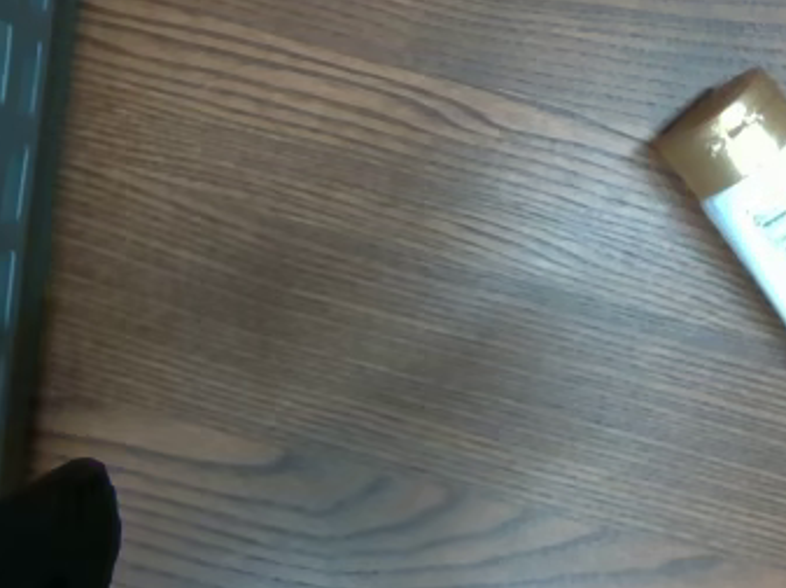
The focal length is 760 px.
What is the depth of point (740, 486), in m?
0.315
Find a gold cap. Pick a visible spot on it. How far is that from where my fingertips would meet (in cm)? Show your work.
Where the fingertips would meet: pixel (494, 504), depth ≈ 9.5 cm
Gold cap: pixel (724, 138), depth ≈ 29.1 cm
Ahead = object depth - fingertip depth = 29.1 - 9.5 = 19.6 cm
Right of the fingertips ≈ 8.6 cm
Down from the fingertips ≈ -7.1 cm
Distance = √(ahead² + right² + down²) = √(19.6² + 8.6² + (-7.1)²) = 22.6 cm
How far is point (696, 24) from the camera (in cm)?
31.5
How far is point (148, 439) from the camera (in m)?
0.306
